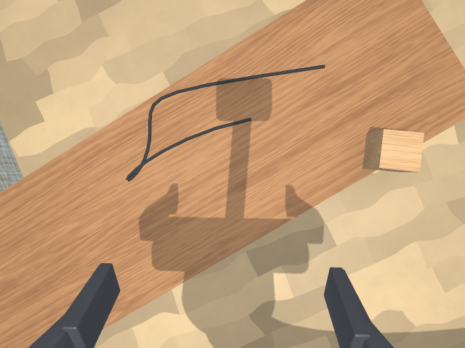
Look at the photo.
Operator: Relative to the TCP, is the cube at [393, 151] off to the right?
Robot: Yes
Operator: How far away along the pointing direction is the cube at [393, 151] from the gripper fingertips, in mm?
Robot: 161mm
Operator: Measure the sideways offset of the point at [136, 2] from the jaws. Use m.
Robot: Left by 0.118m
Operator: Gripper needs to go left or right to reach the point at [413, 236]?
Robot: Right
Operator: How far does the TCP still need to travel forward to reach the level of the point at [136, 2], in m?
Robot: 0.287m
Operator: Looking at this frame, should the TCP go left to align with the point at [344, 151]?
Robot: No
